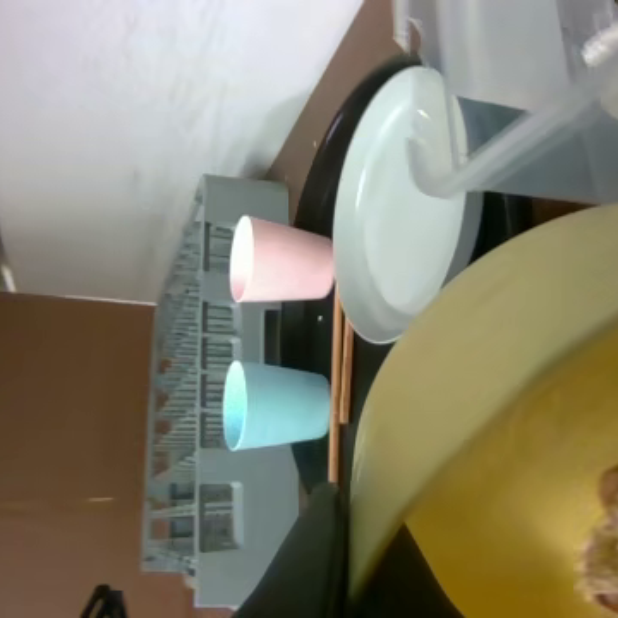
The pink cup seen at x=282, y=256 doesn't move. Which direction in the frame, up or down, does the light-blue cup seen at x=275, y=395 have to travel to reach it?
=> up
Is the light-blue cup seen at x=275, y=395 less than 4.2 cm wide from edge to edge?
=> No
